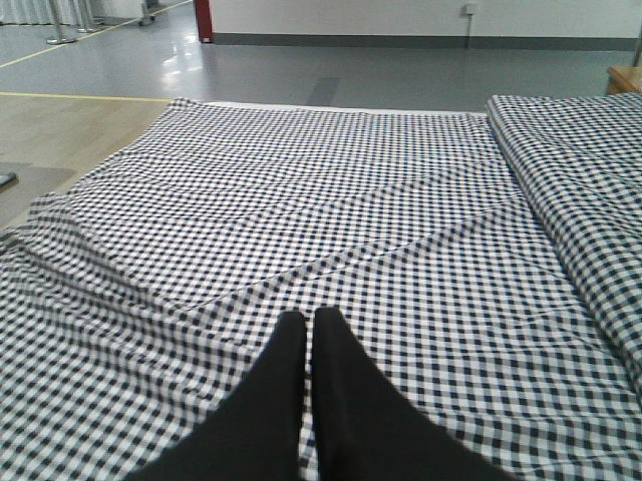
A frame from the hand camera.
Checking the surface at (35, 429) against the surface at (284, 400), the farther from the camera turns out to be the surface at (35, 429).
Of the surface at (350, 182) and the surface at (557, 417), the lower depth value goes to the surface at (557, 417).
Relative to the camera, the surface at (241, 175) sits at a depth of 48 in.
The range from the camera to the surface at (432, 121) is 60 in.
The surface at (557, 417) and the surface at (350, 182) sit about 27 in from each other.
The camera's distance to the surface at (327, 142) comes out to 55 in.
